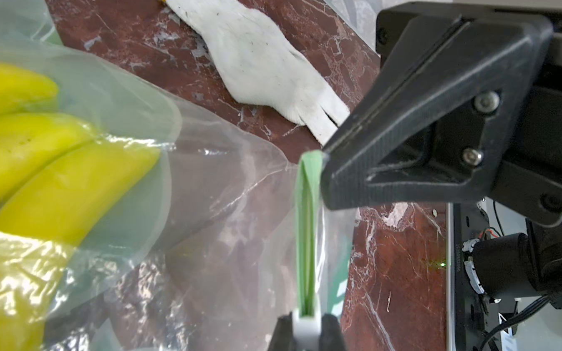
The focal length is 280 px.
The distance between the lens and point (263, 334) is 191 mm.
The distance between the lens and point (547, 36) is 81 mm.
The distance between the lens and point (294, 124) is 274 mm.
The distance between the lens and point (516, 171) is 103 mm.
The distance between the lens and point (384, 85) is 95 mm.
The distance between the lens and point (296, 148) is 264 mm.
